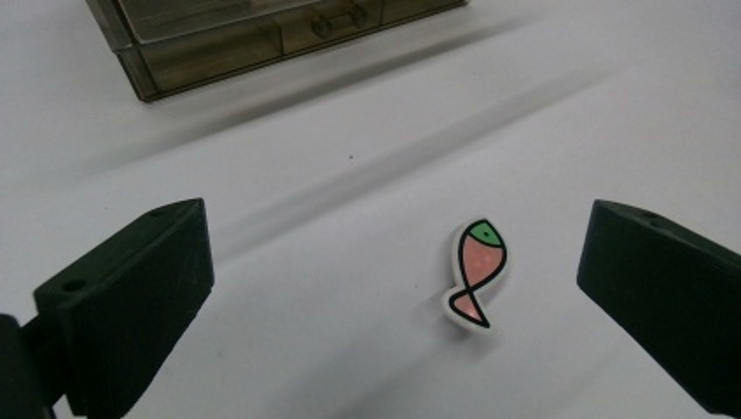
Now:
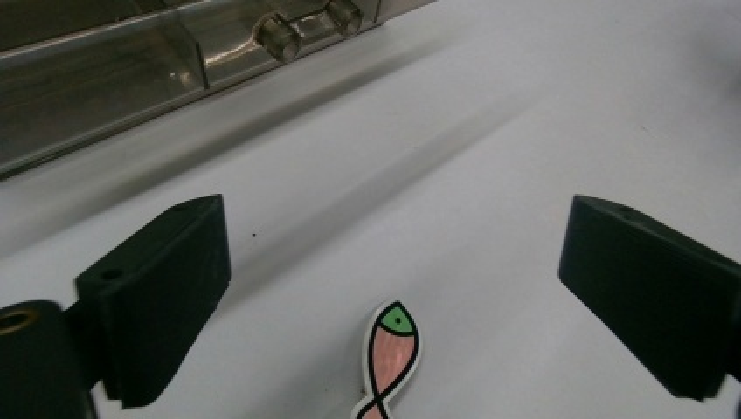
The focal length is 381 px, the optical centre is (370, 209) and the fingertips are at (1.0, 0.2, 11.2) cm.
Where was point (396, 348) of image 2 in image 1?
[485, 255]
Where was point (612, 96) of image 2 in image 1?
[706, 69]
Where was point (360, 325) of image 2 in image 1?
[450, 234]
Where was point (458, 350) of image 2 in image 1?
[547, 267]
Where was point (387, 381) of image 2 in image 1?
[477, 278]
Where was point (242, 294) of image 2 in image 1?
[340, 200]
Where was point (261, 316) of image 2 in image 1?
[357, 219]
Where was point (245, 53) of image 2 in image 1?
out of view
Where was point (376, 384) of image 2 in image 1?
[467, 279]
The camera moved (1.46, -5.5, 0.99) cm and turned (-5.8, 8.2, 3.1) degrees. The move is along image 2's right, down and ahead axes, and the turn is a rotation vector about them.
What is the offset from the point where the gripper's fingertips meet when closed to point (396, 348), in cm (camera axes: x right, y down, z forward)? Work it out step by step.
Match in image 1: (485, 255)
Lens distortion: small
With the camera's turn undone = (485, 255) rotated by (5.8, -8.2, -3.1) degrees = (428, 211)
Disparity in y = 211 − 348 = -137 px
Pixels from centre = 211 − 209 = 2 px
Depth = (focal length × move down − pixels from centre × move ahead) / disparity = (381 × (-5.5) − 2 × 0.99) / (-137) = (-2095.5 − 1.98) / (-137) = -2097.48 / (-137) = 15.3 cm
Right of the camera = (x − centre x) × depth / focal length = (396 − 370) × 15.3 / 381 = 1.0 cm
Down from the camera = (y − centre y) × depth / focal length = (348 − 209) × 15.3 / 381 = 5.6 cm
Offset = (right, down, depth) − fingertips = (1.0, 5.6, 15.3) − (1.0, 0.2, 11.2) = (0.0, 5.4, 4.1) cm
If I closed now, would that point be between the fingertips? no
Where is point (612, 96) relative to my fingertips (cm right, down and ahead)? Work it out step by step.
Match in image 1: (706, 69)
Lens distortion: small
With the camera's turn undone = (706, 69) rotated by (5.8, -8.2, -3.1) degrees = (623, 25)
Disparity in y = 25 − 96 = -71 px
Pixels from centre = 25 − 209 = -184 px
Depth = (focal length × move down − pixels from centre × move ahead) / disparity = (381 × (-5.5) − (-184) × 0.99) / (-71) = (-2095.5 − (-182.16)) / (-71) = -1913.34 / (-71) = 26.9 cm
Right of the camera ≈ 17.2 cm
Down from the camera ≈ -8.1 cm
Offset = (right, down, depth) − fingertips = (17.2, -8.1, 26.9) − (1.0, 0.2, 11.2) = (16.2, -8.3, 15.7) cm
If I closed now, would that point be between the fingertips? no
